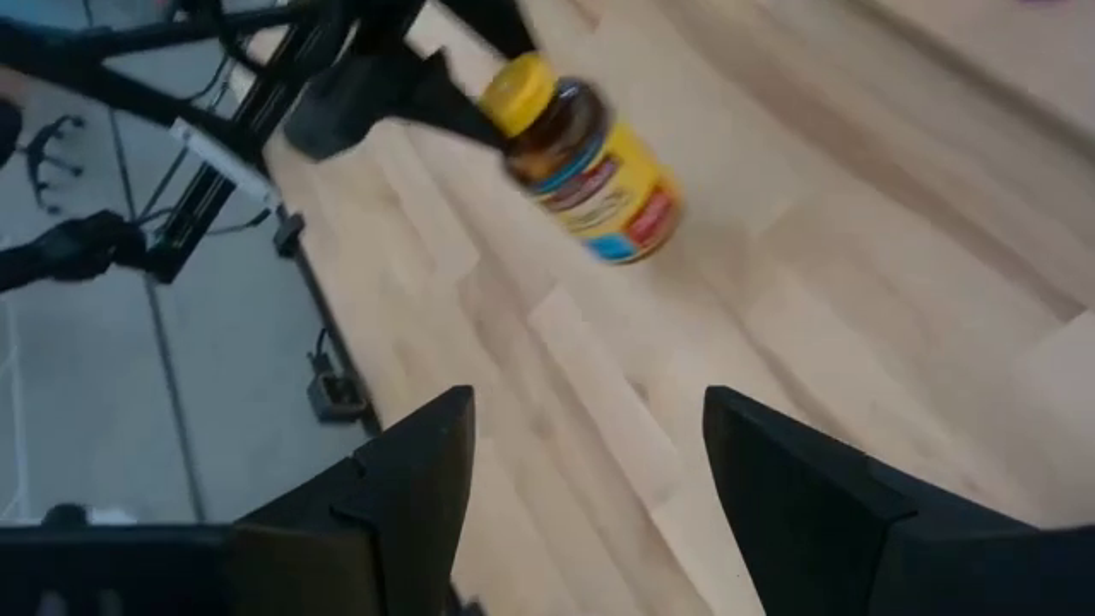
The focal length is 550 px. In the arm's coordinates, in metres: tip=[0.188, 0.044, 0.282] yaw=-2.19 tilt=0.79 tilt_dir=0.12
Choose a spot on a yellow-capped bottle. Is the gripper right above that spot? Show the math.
Yellow-capped bottle: at (584, 165)
Where the gripper would land: (820, 417)
Offset right in the image ≈ -0.086 m
Offset up in the image ≈ 0.136 m
Image right, in the arm's axes = (cos(yaw), sin(yaw)) = (cos(-2.19), sin(-2.19)) = (-0.580, -0.814)
Image up, in the arm's axes = (-sin(yaw), cos(yaw)) = (0.814, -0.580)
Move = offset right × image right + offset up × image up = -0.086 × (-0.580, -0.814) + 0.136 × (0.814, -0.580) = (0.161, -0.009) m
Target = tip + move = (0.188, 0.044) + (0.161, -0.009) = (0.349, 0.035) m
Length of the move = √(0.161² + (-0.009)²) = 0.161 m
Lined up (within 0.02 m)? 0.161 ≥ 0.02, so no
